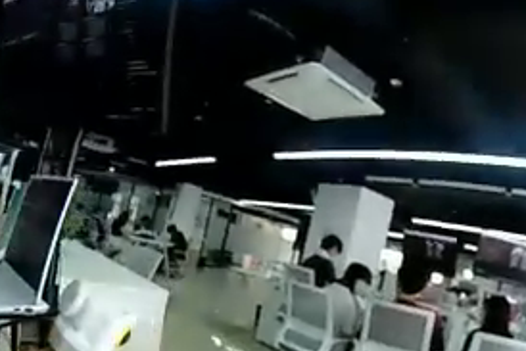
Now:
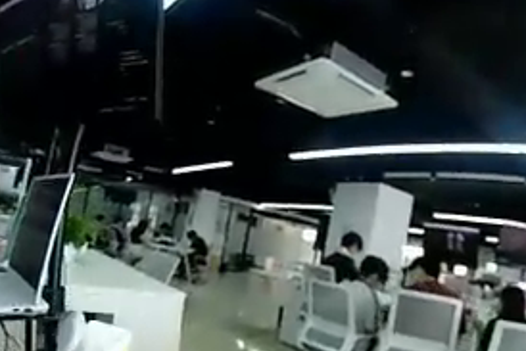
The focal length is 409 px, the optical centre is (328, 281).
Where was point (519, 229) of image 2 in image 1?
[497, 240]
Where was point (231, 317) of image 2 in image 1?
[208, 313]
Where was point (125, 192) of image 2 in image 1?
[107, 182]
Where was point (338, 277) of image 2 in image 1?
[318, 280]
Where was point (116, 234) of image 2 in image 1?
[96, 225]
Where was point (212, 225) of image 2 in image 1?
[192, 220]
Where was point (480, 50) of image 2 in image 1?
[471, 64]
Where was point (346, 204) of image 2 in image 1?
[327, 205]
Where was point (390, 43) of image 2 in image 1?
[382, 51]
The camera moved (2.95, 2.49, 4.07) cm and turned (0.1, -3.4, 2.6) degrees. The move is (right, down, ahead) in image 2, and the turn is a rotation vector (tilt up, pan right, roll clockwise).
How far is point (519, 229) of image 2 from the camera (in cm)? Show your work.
Match in image 1: (497, 240)
Lens distortion: too large to triangulate
Depth ≈ 296.7 cm
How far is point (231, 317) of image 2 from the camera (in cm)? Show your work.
Match in image 1: (208, 313)
Lens distortion: small
Corrected for the turn = (208, 313) rotated by (-0.1, 3.4, -2.6) degrees = (235, 318)
Disparity in x = 235 − 231 = 4 px, too small to triangulate
Depth ≈ 501.4 cm
